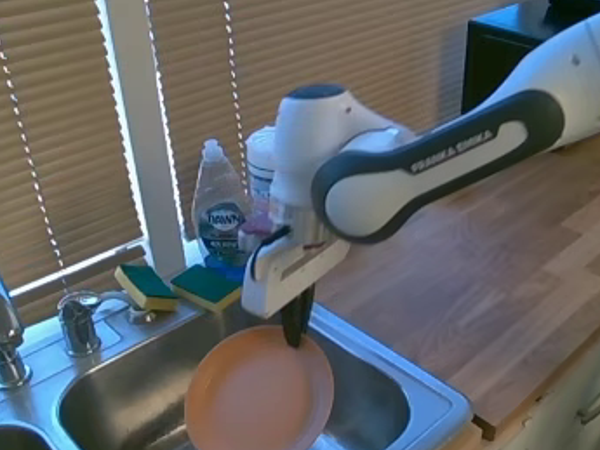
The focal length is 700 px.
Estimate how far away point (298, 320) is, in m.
0.91
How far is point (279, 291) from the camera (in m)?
0.82
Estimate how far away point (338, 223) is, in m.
0.71
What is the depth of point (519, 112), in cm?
64.7
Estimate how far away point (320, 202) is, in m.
0.72
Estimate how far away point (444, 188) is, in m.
0.68
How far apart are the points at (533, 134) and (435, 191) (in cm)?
10.6
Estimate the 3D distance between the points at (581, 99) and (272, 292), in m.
0.39
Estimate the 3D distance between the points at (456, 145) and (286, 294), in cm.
29.4
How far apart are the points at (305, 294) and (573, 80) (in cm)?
42.5
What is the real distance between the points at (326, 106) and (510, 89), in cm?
20.3
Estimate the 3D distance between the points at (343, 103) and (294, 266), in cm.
20.7
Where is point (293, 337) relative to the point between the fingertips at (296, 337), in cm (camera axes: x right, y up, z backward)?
-0.4, 0.2, 0.9
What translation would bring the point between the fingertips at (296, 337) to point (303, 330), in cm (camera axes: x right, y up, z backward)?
1.0, 1.1, 1.2
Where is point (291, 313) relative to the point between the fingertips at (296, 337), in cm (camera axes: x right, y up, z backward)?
-0.5, 3.8, 3.2
